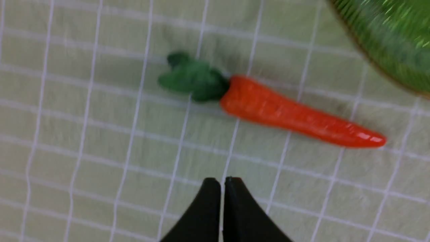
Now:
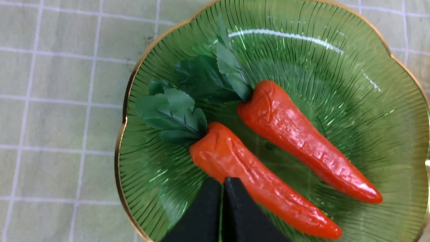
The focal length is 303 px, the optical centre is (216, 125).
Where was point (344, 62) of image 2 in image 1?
out of view
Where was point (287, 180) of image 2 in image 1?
out of view
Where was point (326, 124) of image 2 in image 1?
out of view
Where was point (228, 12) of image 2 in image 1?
out of view
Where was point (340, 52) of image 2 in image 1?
out of view
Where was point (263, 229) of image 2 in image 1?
on the gripper
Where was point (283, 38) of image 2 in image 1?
out of view
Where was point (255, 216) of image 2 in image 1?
on the gripper
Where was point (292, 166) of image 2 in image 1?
out of view
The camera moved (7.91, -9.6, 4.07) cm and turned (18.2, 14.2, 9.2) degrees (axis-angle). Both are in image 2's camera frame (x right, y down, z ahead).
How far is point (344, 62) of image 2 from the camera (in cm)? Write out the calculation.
Match in image 1: out of view, so can't triangulate
Depth ≈ 26.5 cm
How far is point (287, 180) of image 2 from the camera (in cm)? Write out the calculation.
Match in image 1: out of view, so can't triangulate
Depth ≈ 26.1 cm
